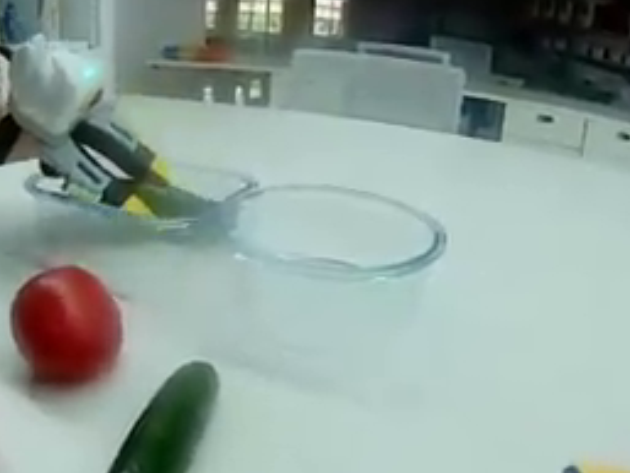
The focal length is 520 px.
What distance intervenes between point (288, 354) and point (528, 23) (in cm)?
388.3

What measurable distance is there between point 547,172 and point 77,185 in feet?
2.57

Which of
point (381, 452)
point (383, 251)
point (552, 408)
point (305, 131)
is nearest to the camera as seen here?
point (381, 452)

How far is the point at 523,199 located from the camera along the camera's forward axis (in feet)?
2.30

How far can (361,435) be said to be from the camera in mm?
264

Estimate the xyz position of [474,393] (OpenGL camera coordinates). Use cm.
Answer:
(10.1, -9.7, -30.2)

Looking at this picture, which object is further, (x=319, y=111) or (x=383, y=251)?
(x=319, y=111)

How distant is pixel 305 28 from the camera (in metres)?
3.80

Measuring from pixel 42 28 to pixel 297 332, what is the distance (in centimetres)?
121.0

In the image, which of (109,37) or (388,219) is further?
(109,37)

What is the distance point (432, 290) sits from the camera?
42.6cm

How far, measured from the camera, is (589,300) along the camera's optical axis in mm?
429

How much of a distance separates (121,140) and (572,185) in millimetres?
732

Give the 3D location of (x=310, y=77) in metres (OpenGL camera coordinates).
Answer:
(-0.007, 0.407, -1.284)

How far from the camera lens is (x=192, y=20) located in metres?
3.47

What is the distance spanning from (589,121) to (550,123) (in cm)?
19.8

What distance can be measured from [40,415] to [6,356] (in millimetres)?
65

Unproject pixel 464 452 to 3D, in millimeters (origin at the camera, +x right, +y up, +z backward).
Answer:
(83, -115, -254)

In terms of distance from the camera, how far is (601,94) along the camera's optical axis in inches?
135.49

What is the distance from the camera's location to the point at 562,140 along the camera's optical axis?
221.5 cm

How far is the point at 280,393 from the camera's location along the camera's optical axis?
0.953 ft

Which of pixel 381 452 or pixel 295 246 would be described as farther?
pixel 295 246

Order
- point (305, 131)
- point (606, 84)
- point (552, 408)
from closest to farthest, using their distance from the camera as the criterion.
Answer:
1. point (552, 408)
2. point (305, 131)
3. point (606, 84)
